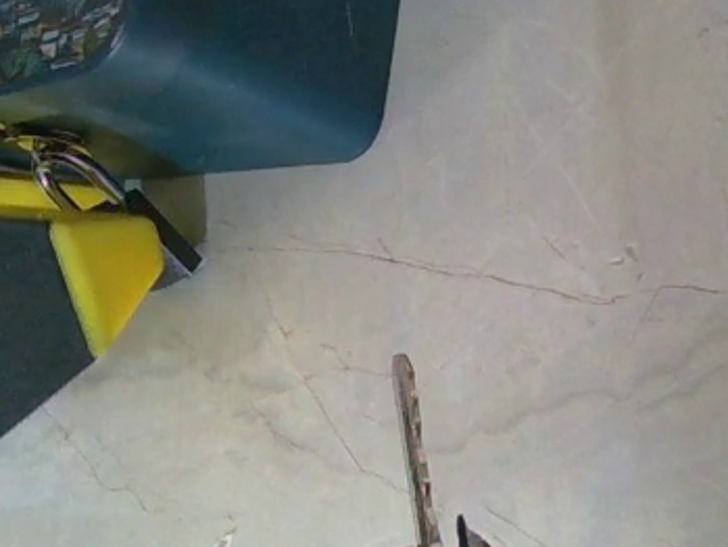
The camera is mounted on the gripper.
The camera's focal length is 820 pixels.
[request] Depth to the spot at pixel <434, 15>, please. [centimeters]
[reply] approximately 20.6 centimeters
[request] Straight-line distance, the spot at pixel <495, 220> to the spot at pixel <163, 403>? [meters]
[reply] approximately 0.125 meters
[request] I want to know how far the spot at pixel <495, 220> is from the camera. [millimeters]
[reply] approximately 183 millimeters
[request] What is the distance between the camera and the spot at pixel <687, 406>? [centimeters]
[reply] approximately 14.6 centimeters
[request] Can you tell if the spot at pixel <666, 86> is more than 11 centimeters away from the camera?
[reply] yes
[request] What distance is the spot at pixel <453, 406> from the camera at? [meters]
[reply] approximately 0.182 meters
